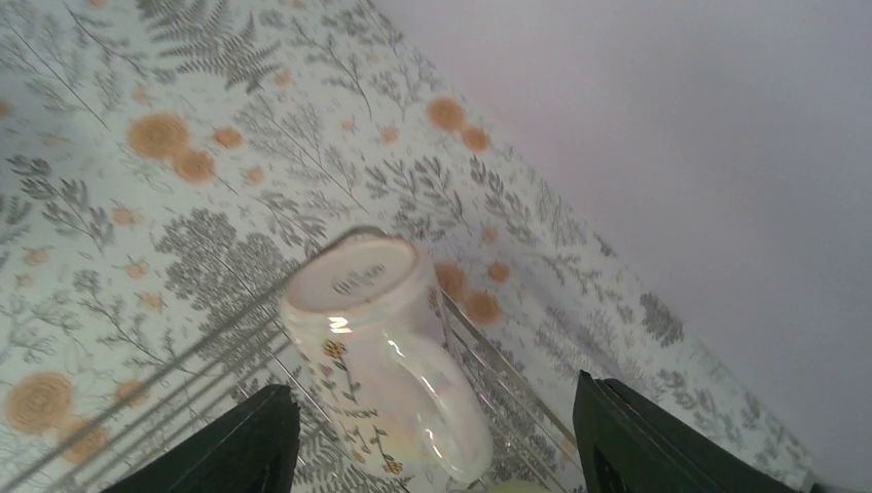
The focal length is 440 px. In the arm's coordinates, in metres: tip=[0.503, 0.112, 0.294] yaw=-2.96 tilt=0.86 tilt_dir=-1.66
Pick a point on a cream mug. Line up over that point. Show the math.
Cream mug: at (380, 339)
Spot straight below the gripper: (366, 415)
Error right in the image: about 0.001 m
Error up in the image: about 0.033 m
Image right, in the arm's axes = (cos(yaw), sin(yaw)) = (cos(-2.96), sin(-2.96)) = (-0.984, -0.181)
Image up, in the arm's axes = (-sin(yaw), cos(yaw)) = (0.181, -0.984)
Move = error right * image right + error up * image up = 0.001 * (-0.984, -0.181) + 0.033 * (0.181, -0.984) = (0.005, -0.033) m
Goal = tip + move = (0.503, 0.112) + (0.005, -0.033) = (0.508, 0.079) m
Distance to move = sqrt(0.005^2 + (-0.033)^2) = 0.033 m
Lined up before the move (within 0.02 m)? 0.033 >= 0.02, so no
